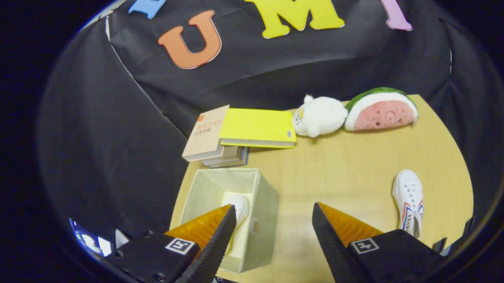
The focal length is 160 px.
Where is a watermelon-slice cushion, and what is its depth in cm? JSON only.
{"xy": [381, 109], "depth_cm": 42.0}
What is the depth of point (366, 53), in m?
0.527
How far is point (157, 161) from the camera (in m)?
0.762
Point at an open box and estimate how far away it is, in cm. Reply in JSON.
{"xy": [263, 208], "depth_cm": 33.0}
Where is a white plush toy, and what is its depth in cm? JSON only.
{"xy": [320, 116], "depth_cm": 49.2}
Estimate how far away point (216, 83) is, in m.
0.691
